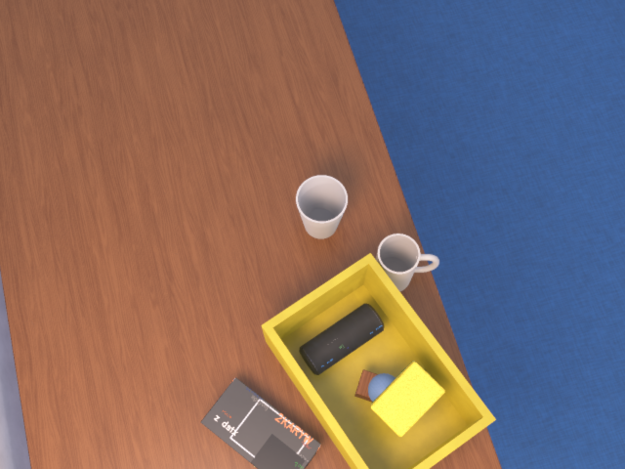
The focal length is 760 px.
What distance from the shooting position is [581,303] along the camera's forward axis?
78.08 inches

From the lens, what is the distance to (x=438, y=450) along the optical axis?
1.07 m

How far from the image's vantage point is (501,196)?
2.08m

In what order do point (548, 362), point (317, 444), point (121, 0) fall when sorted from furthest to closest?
point (548, 362) → point (121, 0) → point (317, 444)

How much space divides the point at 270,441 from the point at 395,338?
261mm

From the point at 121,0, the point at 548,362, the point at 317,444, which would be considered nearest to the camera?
the point at 317,444

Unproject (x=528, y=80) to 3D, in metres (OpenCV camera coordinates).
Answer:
(0.620, -0.441, 2.202)

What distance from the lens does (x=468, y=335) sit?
1.95 metres

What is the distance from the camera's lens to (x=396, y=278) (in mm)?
1185

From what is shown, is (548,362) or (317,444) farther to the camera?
(548,362)

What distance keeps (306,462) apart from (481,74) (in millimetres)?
1428

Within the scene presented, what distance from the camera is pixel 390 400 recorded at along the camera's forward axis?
3.565ft

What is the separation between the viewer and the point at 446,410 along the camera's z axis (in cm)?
119.9

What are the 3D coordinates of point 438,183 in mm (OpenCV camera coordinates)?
(346, -140, 2095)

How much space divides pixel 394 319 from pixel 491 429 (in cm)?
80.0

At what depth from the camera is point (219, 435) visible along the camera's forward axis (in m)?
1.15

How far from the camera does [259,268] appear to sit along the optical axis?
128.0cm

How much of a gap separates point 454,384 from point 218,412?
0.36 meters

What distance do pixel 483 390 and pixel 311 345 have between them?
0.87m

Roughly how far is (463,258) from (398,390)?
989 millimetres

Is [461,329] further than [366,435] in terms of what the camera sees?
Yes

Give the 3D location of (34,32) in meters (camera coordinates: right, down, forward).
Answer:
(-0.532, -0.387, 1.436)
